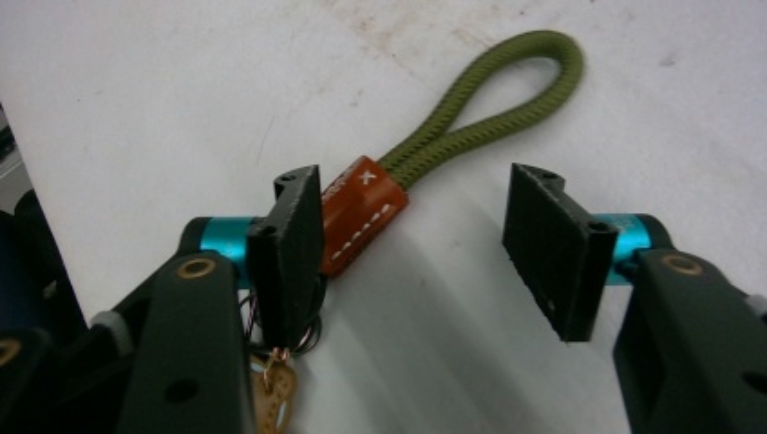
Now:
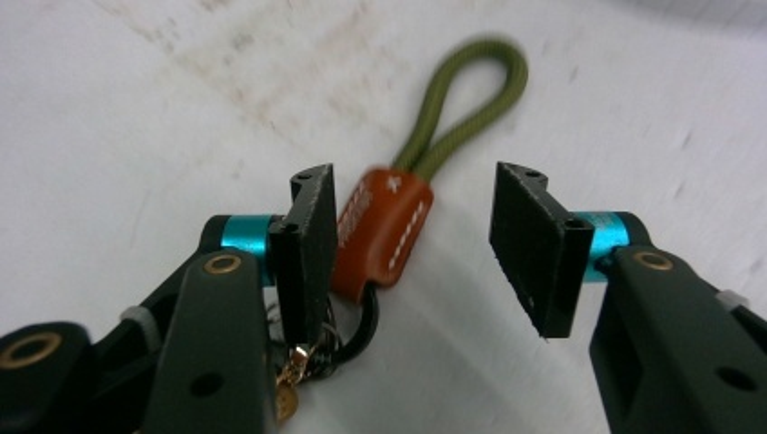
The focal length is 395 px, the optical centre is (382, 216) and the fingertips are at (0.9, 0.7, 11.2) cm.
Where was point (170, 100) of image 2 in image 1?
[298, 31]
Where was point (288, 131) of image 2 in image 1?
[409, 61]
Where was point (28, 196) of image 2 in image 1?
[177, 116]
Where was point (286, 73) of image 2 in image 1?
[410, 3]
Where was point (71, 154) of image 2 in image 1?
[212, 81]
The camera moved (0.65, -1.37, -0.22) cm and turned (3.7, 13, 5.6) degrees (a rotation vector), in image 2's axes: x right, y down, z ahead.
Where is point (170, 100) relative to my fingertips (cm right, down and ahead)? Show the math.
Same point in image 1: (298, 31)
Lens distortion: small
Without the rotation = (298, 31) rotated by (-3.7, -13, -5.6) degrees = (184, 61)
Parallax in y = 61 - 100 = -39 px
Pixels from centre = 61 - 216 = -155 px
Depth = (focal length * move down - pixels from centre * move ahead) / parallax = (395 * (-1.37) - (-155) * (-0.22)) / (-39) = (-541.15 - 34.1) / (-39) = -575.25 / (-39) = 14.8 cm
Right of the camera = (x - centre x) * depth / focal length = (170 - 382) * 14.8 / 395 = -7.9 cm
Down from the camera = (y - centre y) * depth / focal length = (100 - 216) * 14.8 / 395 = -4.3 cm
Offset = (right, down, depth) - fingertips = (-7.9, -4.3, 14.8) - (0.9, 0.7, 11.2) = (-8.8, -5.0, 3.6) cm
Between the fingers? no
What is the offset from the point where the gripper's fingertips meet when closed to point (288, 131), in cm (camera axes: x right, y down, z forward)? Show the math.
Same point in image 1: (409, 61)
Lens distortion: small
Without the rotation = (409, 61) rotated by (-3.7, -13, -5.6) degrees = (305, 90)
Parallax in y = 90 - 131 = -41 px
Pixels from centre = 90 - 216 = -126 px
Depth = (focal length * move down - pixels from centre * move ahead) / parallax = (395 * (-1.37) - (-126) * (-0.22)) / (-41) = (-541.15 - 27.72) / (-41) = -568.87 / (-41) = 13.9 cm
Right of the camera = (x - centre x) * depth / focal length = (288 - 382) * 13.9 / 395 = -3.3 cm
Down from the camera = (y - centre y) * depth / focal length = (131 - 216) * 13.9 / 395 = -3.0 cm
Offset = (right, down, depth) - fingertips = (-3.3, -3.0, 13.9) - (0.9, 0.7, 11.2) = (-4.2, -3.7, 2.7) cm
Between the fingers? no
